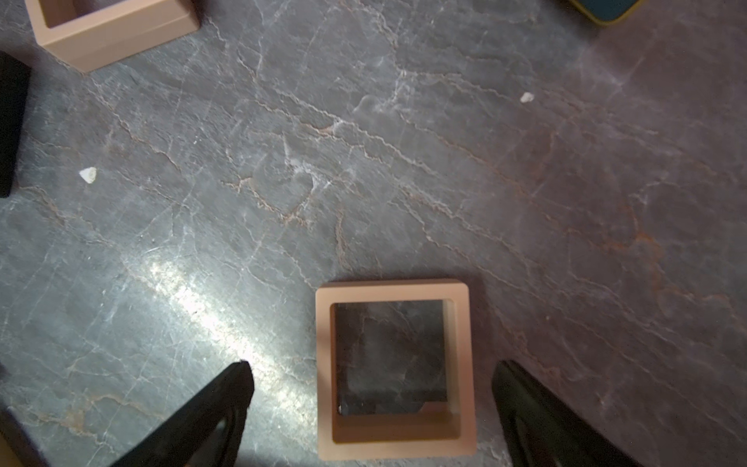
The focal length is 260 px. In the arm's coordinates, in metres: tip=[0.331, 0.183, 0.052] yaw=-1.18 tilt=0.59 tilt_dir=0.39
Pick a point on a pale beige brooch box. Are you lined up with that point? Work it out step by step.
Pale beige brooch box: pixel (393, 369)
Where the gripper would land: (369, 344)
Gap right in the picture ≈ 0.013 m
Gap up in the picture ≈ -0.012 m
Picture right, in the arm's axes = (cos(yaw), sin(yaw)) = (cos(-1.18), sin(-1.18)) = (0.381, -0.925)
Picture up, in the arm's axes = (-sin(yaw), cos(yaw)) = (0.925, 0.381)
Move = gap right × picture right + gap up × picture up = 0.013 × (0.381, -0.925) + (-0.012) × (0.925, 0.381) = (-0.006, -0.017) m
Goal = tip + move = (0.331, 0.183) + (-0.006, -0.017) = (0.325, 0.166) m
Distance to move = √((-0.006)² + (-0.017)²) = 0.018 m
Lined up (within 0.02 m)? 0.018 < 0.02, so yes
